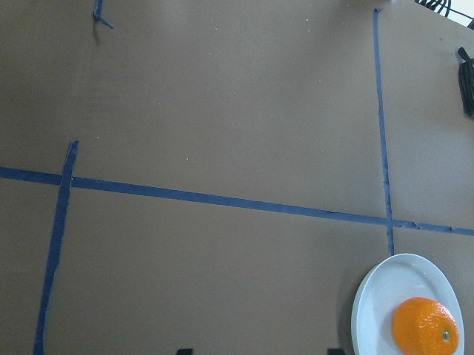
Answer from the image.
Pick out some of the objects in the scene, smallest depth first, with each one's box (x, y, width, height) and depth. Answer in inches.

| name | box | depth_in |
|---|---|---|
| orange fruit | [392, 297, 67, 58] | 15.7 |
| white plate | [351, 254, 113, 101] | 18.0 |

